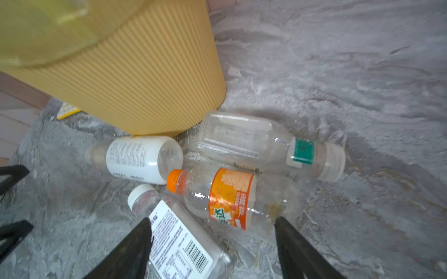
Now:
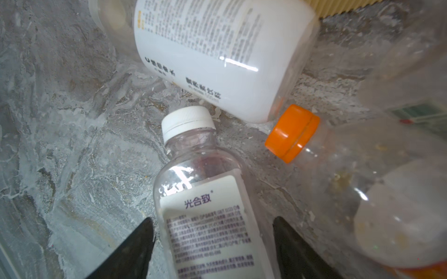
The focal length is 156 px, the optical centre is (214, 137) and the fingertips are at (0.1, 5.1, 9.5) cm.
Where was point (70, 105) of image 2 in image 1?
[71, 215]
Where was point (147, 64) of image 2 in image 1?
[114, 175]
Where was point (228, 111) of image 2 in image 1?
[150, 183]
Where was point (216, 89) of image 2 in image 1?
[141, 176]
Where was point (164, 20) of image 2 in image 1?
[117, 158]
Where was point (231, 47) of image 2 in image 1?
[139, 161]
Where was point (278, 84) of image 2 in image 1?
[158, 167]
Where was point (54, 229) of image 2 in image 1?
out of view
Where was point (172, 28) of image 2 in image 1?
[120, 160]
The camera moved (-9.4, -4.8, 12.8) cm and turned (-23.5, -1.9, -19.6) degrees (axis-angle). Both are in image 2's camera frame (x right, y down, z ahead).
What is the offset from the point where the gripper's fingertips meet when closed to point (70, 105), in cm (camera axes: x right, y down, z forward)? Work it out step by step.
Match in image 1: (71, 215)
Lens distortion: small, but non-square pixels can throw off triangulation
Depth ≈ 20.3 cm
Right of the camera ≈ -18.8 cm
Down from the camera ≈ -3.9 cm
From the fingertips = (right, down, depth) - fingertips = (-18.8, -3.9, 20.3) - (0.1, 5.1, 9.5) = (-18.9, -9.0, 10.8) cm
Is that point where the fingertips would close? no
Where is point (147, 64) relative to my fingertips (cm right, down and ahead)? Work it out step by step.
Match in image 1: (114, 175)
Lens distortion: small
Corrected for the turn = (114, 175) rotated by (23.5, 1.9, 19.6) degrees = (122, 76)
Disparity in x = 122 - 147 = -25 px
Pixels from centre = 122 - 214 = -92 px
Depth = (focal length * move right - pixels from centre * move ahead) / disparity = (156 * (-9.4) - (-92) * 12.8) / (-25) = (-1466.4 - (-1177.6)) / (-25) = -288.8 / (-25) = 11.6 cm
Right of the camera ≈ -5.0 cm
Down from the camera ≈ -5.1 cm
From the fingertips = (right, down, depth) - fingertips = (-5.0, -5.1, 11.6) - (0.1, 5.1, 9.5) = (-5.1, -10.2, 2.1) cm
Is that point where the fingertips would close? no
